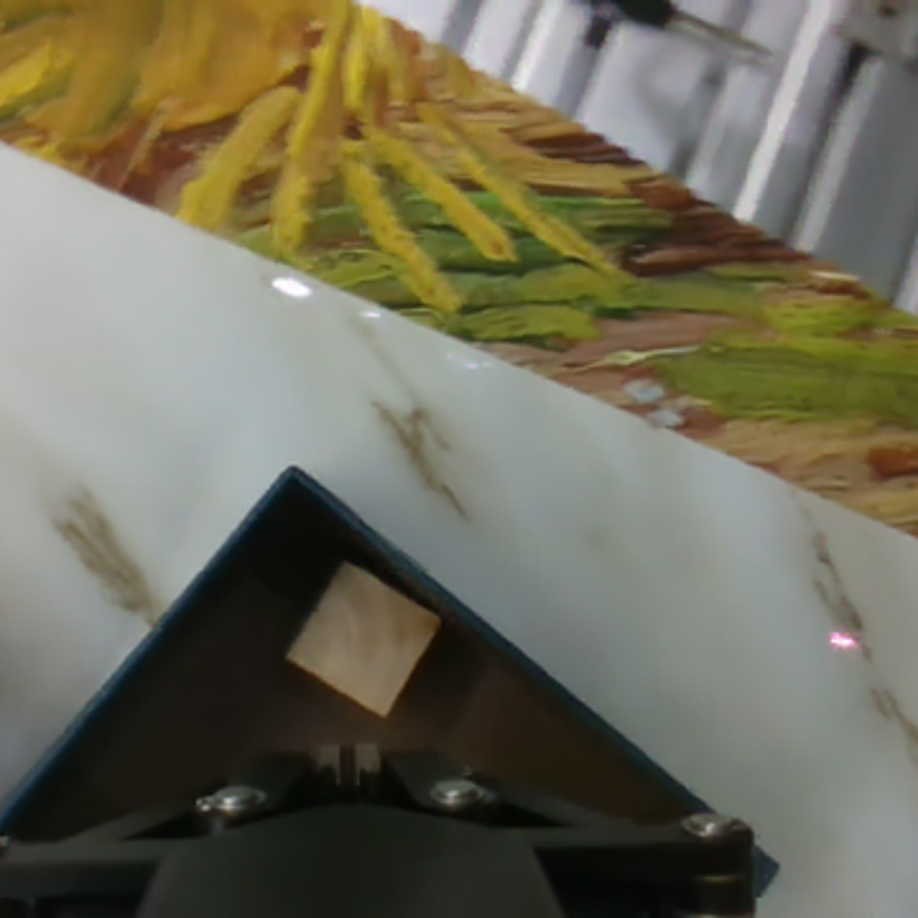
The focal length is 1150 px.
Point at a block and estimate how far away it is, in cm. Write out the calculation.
Location: (368, 633)
Endpoints: (316, 609), (413, 670)
Apparent span = sqrt((413 - 316)^2 + (670 - 609)^2) = 115 px
Actual span ≈ 3.0 cm
Depth = focal length * actual span / apparent span = 1150 * 3.0 / 115 = 30.0 cm
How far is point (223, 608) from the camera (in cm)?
32.6
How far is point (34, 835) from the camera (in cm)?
31.3
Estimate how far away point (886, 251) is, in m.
0.366
